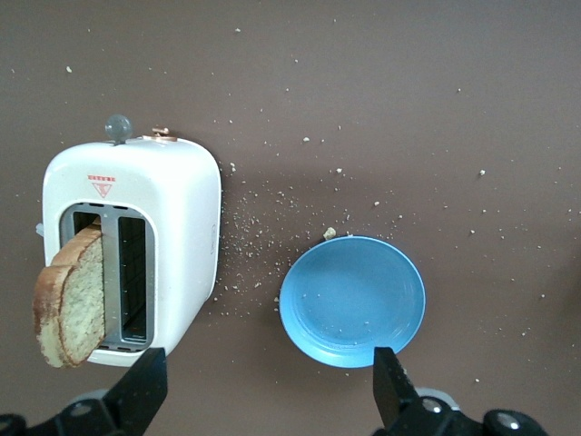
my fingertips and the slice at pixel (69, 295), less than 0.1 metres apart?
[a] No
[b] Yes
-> [a] No
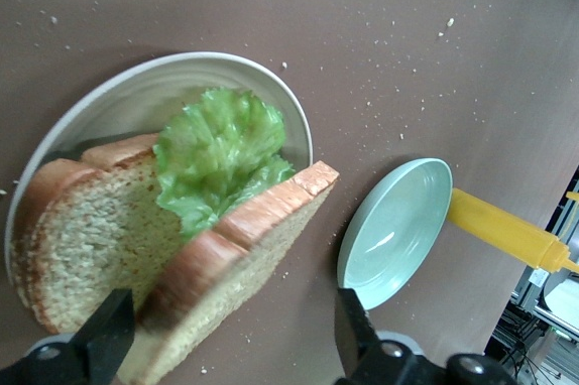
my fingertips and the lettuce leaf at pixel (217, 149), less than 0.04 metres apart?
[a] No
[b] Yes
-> [a] No
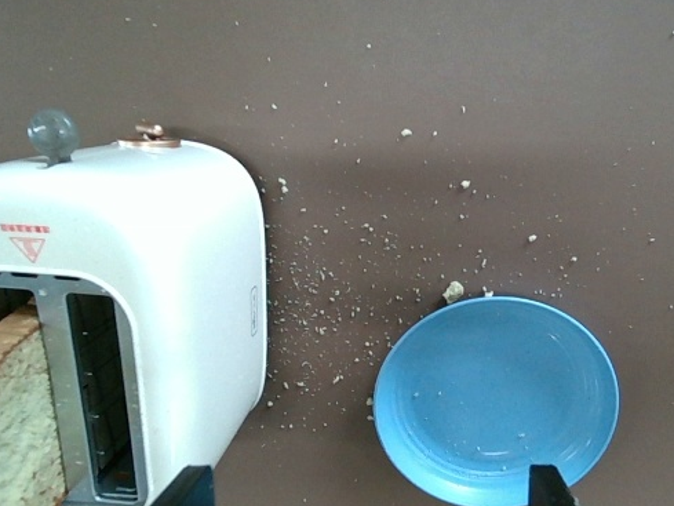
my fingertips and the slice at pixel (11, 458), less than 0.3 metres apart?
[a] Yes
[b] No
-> [a] Yes
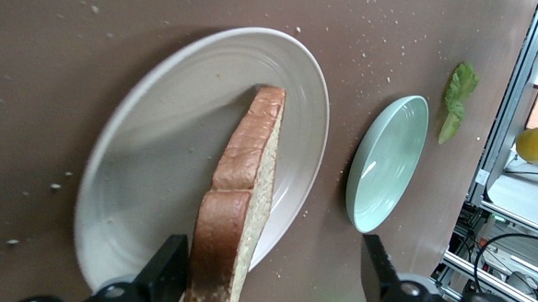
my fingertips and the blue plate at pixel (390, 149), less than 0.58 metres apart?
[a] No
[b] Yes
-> [b] Yes
